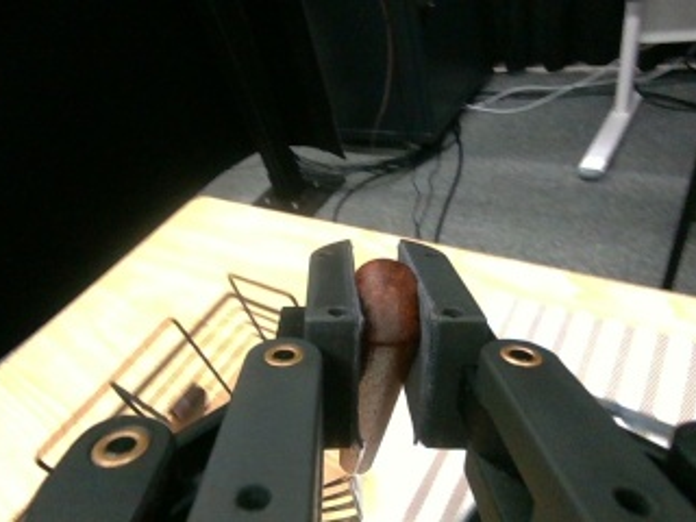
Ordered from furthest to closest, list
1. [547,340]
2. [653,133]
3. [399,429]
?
[653,133] → [547,340] → [399,429]

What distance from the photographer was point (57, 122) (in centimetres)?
117.8

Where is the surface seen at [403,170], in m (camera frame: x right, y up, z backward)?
(0.200, 0.329, -1.737)

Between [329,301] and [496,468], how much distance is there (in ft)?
0.121

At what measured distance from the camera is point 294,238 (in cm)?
59.9

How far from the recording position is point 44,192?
47.48 inches

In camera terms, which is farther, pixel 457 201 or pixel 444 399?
pixel 457 201

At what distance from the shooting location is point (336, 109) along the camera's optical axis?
1.708m

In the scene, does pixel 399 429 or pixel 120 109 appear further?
pixel 120 109

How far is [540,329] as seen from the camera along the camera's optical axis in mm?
412

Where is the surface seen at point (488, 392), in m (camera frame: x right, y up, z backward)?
(0.020, -0.019, -0.070)

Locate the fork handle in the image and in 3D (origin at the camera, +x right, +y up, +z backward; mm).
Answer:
(388, 316), at (7, -10, -88)

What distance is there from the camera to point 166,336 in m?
0.525

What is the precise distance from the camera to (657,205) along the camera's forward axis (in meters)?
1.300

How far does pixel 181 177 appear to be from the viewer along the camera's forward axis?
1551 mm

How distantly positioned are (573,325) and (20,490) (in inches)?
20.45

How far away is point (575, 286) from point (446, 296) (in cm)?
40.0

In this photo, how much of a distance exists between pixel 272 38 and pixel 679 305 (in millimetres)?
1336

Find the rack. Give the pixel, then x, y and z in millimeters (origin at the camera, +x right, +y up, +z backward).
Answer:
(183, 375), at (-167, -116, -474)
